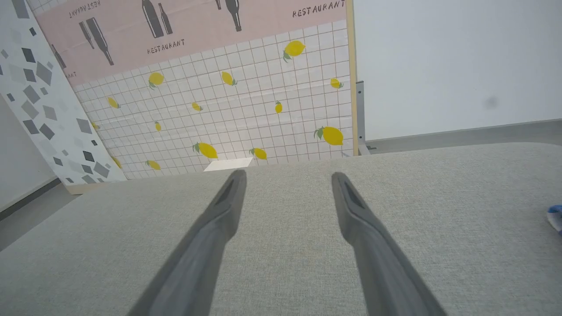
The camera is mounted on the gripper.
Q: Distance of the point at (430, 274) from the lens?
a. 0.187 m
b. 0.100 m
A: a. 0.187 m
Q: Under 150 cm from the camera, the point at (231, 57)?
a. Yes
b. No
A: a. Yes
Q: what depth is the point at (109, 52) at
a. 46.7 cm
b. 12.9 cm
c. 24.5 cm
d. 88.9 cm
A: d. 88.9 cm
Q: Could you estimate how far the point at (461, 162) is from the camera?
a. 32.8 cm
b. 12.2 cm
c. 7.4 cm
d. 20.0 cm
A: a. 32.8 cm
